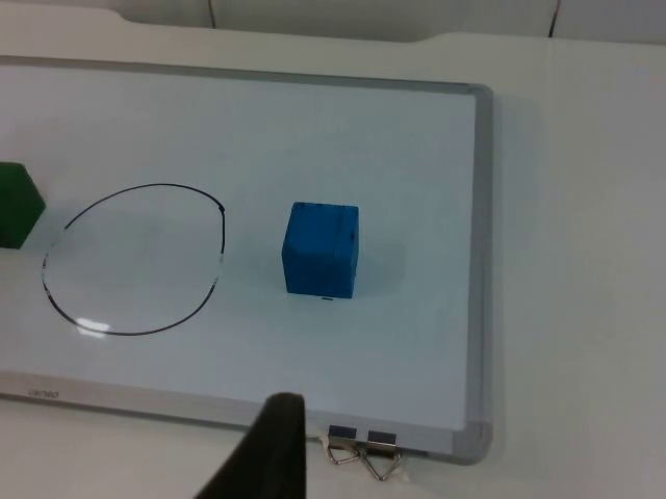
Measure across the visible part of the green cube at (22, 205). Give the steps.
Actual size: about 6.3 cm
Opposite edges: (22, 165), (22, 243)
Size in the image = 243 - 165 = 78 px
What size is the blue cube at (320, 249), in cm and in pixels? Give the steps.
Actual size: about 6.7 cm
Opposite edges: (317, 295), (323, 204)
Size in the image = sqrt((323 - 317)^2 + (295 - 204)^2) = 91 px
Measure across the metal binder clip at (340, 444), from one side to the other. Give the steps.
Actual size: about 1.8 cm
Opposite edges: (327, 444), (355, 444)
Size in the image = 355 - 327 = 28 px
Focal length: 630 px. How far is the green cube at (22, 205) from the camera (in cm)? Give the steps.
Distance from the camera = focal length * actual size / size in the image = 630 * 6.3 / 78 = 50.9 cm
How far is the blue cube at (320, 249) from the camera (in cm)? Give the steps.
Distance from the camera = focal length * actual size / size in the image = 630 * 6.7 / 91 = 46.4 cm
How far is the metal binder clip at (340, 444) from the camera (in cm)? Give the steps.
Distance from the camera = focal length * actual size / size in the image = 630 * 1.8 / 28 = 40.5 cm
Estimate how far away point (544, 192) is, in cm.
54.3
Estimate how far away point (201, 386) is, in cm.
42.8
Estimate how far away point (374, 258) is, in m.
0.495
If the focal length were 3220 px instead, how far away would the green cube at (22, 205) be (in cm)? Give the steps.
Distance from the camera = focal length * actual size / size in the image = 3220 * 6.3 / 78 = 260.1 cm
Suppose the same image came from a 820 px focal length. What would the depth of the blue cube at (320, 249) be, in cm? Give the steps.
Distance from the camera = focal length * actual size / size in the image = 820 * 6.7 / 91 = 60.4 cm
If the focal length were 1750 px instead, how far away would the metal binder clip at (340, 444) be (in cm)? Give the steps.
Distance from the camera = focal length * actual size / size in the image = 1750 * 1.8 / 28 = 112.5 cm
